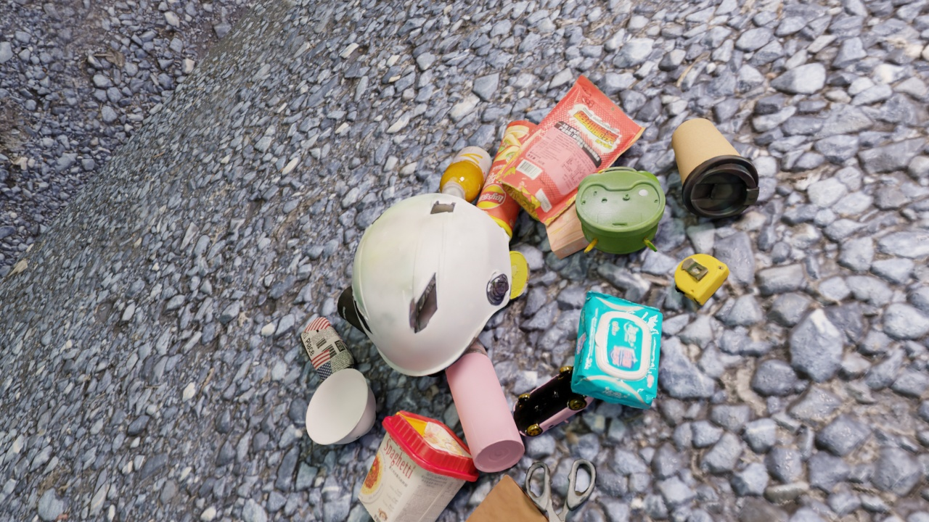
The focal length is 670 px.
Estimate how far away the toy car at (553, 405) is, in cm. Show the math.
Opposite edges: (520, 433), (580, 394)
Physical size parallel to the image plane ≈ 8.9 cm
Apparent size = √((580 - 520)² + (433 - 394)²) = 72 px
Depth = focal length × physical size / apparent size = 670 × 8.9 / 72 = 82.8 cm
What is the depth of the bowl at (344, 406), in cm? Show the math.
Opposite edges: (341, 369), (341, 444)
Physical size parallel to the image plane ≈ 11.2 cm
Apparent size = 444 - 369 = 75 px
Depth = focal length × physical size / apparent size = 670 × 11.2 / 75 = 100.1 cm
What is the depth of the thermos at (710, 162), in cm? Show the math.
Opposite edges: (709, 121), (709, 218)
Physical size parallel to the image plane ≈ 12.6 cm
Apparent size = 218 - 121 = 97 px
Depth = focal length × physical size / apparent size = 670 × 12.6 / 97 = 87.0 cm
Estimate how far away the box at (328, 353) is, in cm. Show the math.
Opposite edges: (312, 320), (338, 371)
Physical size parallel to the image plane ≈ 9.7 cm
Apparent size = √((338 - 312)² + (371 - 320)²) = 57 px
Depth = focal length × physical size / apparent size = 670 × 9.7 / 57 = 114.0 cm
